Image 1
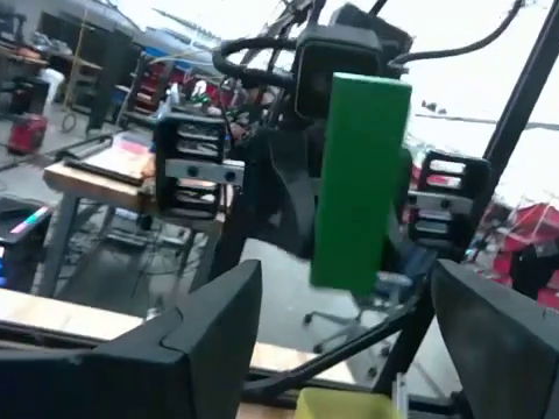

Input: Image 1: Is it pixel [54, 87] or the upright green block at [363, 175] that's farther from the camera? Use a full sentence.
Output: Ranking pixel [54, 87] and the upright green block at [363, 175] by depth, the farther comes out as pixel [54, 87].
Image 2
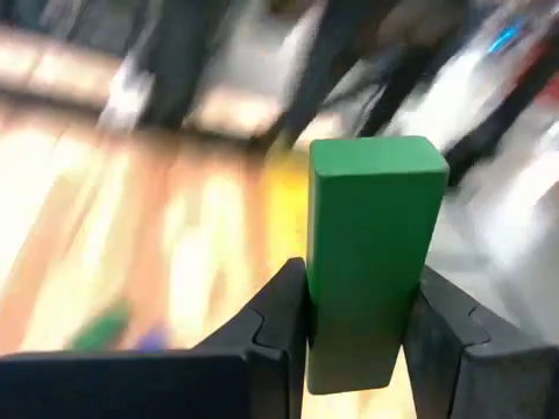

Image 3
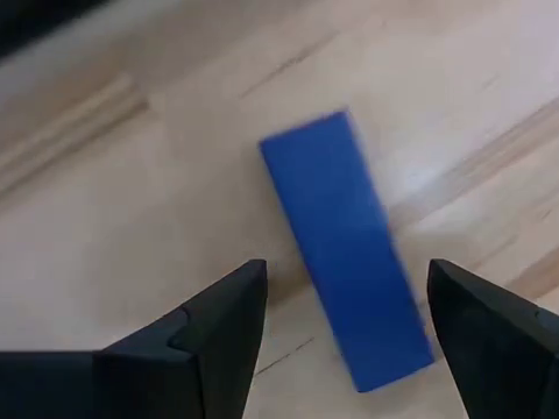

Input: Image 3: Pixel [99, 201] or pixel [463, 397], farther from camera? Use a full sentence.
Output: Between pixel [99, 201] and pixel [463, 397], the more distant from the lens is pixel [99, 201].
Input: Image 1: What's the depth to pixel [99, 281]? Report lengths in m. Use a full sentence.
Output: From where the picture was taken, pixel [99, 281] is about 2.12 m away.
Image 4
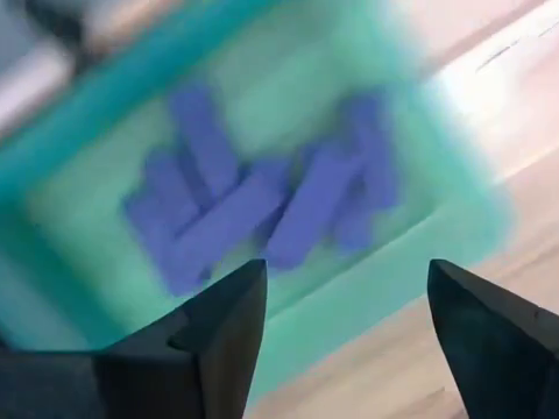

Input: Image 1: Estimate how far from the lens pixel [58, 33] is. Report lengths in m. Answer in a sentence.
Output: The distance between the camera and pixel [58, 33] comes out to 4.81 m.
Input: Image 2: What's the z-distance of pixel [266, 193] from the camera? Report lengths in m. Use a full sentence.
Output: From where the picture was taken, pixel [266, 193] is about 0.63 m away.
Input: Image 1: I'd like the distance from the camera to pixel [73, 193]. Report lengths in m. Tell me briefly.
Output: The photo places pixel [73, 193] at a depth of 1.52 m.
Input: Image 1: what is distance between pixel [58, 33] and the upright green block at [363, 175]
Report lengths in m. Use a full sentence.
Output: As the crow flies, pixel [58, 33] to the upright green block at [363, 175] is 5.79 m.
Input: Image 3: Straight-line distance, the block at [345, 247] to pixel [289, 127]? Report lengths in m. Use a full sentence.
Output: The direct distance between the block at [345, 247] and pixel [289, 127] works out to 0.04 m.
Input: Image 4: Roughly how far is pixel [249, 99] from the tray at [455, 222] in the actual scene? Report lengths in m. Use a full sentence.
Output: In the real scene, pixel [249, 99] and the tray at [455, 222] are separated by 0.16 m, point to point.
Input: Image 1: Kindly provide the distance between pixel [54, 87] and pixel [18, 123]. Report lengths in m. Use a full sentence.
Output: A straight line from pixel [54, 87] to pixel [18, 123] would be 0.96 m long.
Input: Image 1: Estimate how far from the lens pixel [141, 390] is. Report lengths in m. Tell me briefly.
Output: The z-distance from the camera to pixel [141, 390] is 0.05 m.
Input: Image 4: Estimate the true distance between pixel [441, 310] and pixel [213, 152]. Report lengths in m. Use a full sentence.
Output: Measured in 3D, the distance from pixel [441, 310] to pixel [213, 152] is 0.17 m.
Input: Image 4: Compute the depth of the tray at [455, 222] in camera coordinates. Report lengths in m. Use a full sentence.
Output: The distance between the lens and the tray at [455, 222] is 0.25 m.
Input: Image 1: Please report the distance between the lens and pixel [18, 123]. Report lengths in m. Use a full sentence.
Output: From the look of it, pixel [18, 123] is 4.23 m from the camera.
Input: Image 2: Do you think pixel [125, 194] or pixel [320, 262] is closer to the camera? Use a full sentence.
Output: Comparing how far pixel [125, 194] and pixel [320, 262] are from the camera, the nearer is pixel [320, 262].
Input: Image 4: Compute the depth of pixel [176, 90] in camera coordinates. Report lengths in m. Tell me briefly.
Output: The camera sees pixel [176, 90] at a depth of 0.23 m.
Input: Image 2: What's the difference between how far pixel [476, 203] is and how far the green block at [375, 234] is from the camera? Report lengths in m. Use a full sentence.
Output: Along the optical axis, pixel [476, 203] lies beyond the green block at [375, 234] by 2.58 m.
